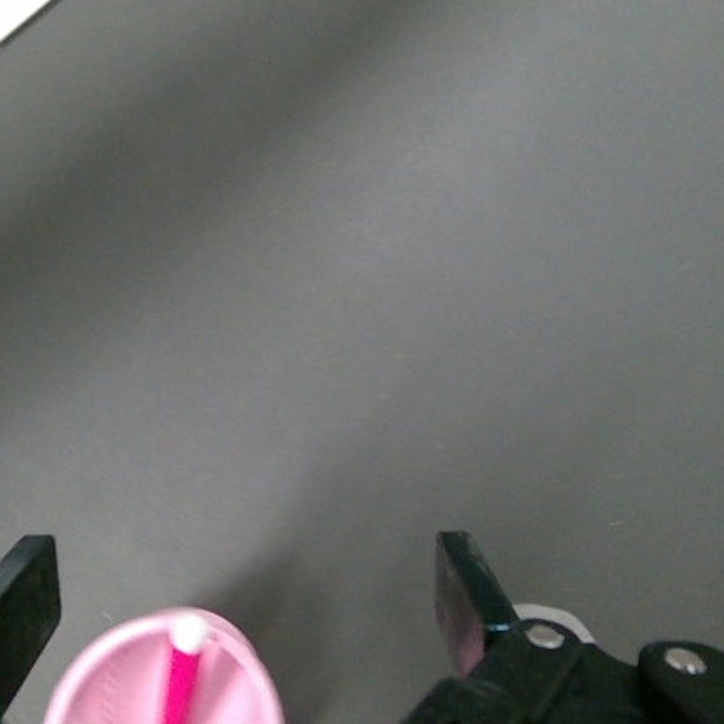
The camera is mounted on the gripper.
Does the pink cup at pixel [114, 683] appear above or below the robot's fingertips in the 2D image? below
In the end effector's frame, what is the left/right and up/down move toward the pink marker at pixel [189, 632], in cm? left by 2.8 cm; down by 6.0 cm
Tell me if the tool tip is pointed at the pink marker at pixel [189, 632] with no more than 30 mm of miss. no
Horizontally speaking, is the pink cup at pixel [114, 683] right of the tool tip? no
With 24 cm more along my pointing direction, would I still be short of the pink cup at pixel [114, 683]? no
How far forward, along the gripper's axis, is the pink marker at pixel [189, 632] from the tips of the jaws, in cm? around 7.7 cm
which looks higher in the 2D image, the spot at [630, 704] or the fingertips the fingertips
